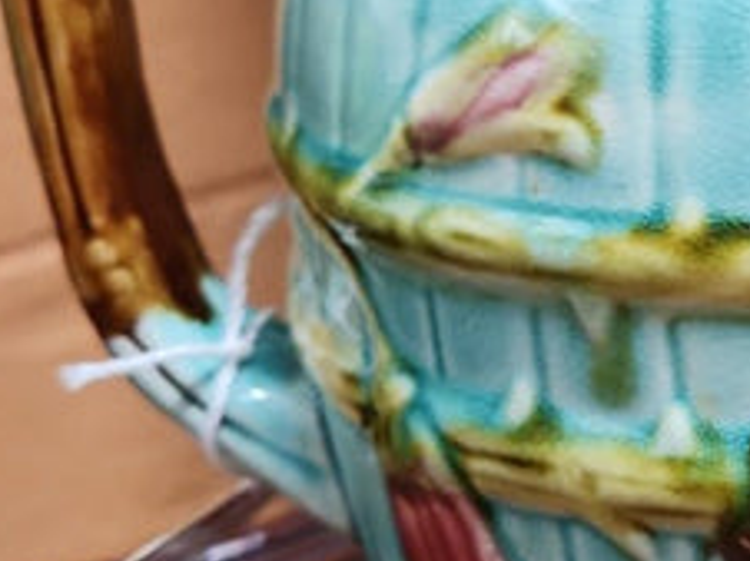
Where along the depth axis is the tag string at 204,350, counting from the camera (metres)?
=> roughly 0.400m
